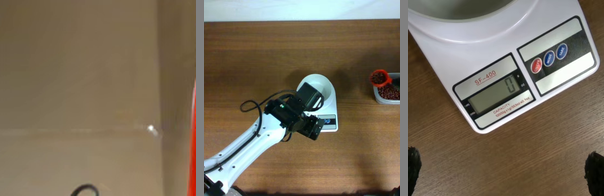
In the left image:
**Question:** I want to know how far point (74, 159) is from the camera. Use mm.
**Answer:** 1166 mm

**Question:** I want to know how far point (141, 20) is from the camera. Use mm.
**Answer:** 1172 mm

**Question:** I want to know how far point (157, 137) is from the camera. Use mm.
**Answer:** 1166 mm

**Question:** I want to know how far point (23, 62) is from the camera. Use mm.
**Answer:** 1169 mm

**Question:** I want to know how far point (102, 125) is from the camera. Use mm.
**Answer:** 1167 mm

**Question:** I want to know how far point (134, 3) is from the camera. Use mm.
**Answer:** 1173 mm

